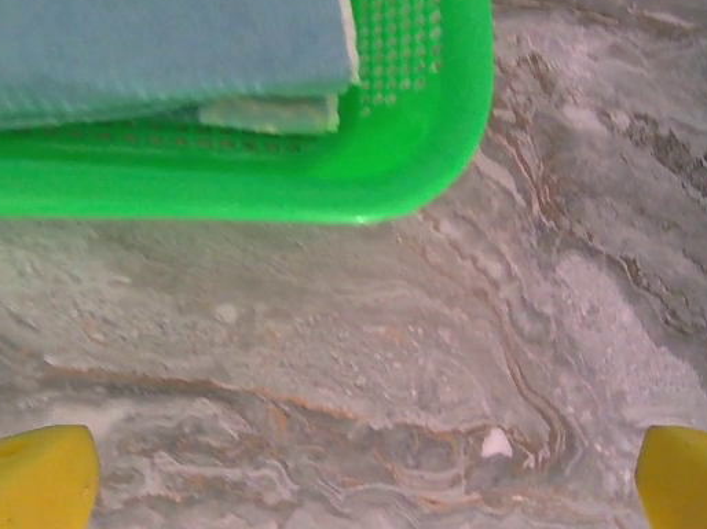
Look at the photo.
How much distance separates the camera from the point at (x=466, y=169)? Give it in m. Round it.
0.33 m
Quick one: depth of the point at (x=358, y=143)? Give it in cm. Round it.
28 cm
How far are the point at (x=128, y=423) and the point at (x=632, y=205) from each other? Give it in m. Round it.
0.34 m
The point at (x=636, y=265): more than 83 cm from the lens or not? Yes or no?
No
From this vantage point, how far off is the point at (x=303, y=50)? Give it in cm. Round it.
23 cm
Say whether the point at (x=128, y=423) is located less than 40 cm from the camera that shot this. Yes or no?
Yes
